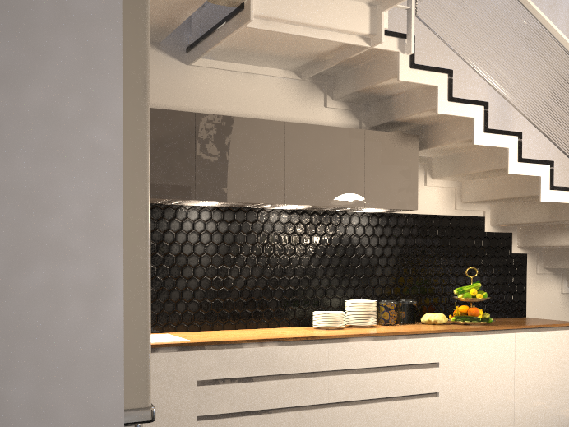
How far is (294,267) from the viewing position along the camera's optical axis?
5.07m

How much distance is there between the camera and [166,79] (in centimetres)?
476

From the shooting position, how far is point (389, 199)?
5046 millimetres

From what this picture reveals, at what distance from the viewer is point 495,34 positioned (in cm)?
476

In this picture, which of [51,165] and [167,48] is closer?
[51,165]

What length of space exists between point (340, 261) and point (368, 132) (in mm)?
932

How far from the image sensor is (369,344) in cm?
461

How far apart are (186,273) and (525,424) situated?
2.69 m

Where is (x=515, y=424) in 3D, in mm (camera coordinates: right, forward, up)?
(1678, 5130, -1527)

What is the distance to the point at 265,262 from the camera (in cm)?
497

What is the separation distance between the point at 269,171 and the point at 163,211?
72 cm

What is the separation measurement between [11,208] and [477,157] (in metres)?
4.98

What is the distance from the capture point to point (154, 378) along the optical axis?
13.0 feet

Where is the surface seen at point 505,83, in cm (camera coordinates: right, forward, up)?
(142, 478, 83)

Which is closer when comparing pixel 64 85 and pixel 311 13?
pixel 64 85

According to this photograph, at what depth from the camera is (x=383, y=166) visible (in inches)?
198

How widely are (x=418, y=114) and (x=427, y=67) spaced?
415 mm

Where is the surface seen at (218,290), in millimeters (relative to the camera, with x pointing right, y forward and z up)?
(-439, 4808, -513)

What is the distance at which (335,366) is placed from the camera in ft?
14.7

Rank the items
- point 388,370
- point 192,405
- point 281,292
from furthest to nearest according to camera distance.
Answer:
point 281,292
point 388,370
point 192,405

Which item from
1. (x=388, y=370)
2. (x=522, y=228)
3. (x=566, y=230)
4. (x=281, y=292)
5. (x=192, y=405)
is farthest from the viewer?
(x=522, y=228)

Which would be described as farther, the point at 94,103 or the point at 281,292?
the point at 281,292

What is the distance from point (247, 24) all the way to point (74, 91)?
3644 millimetres
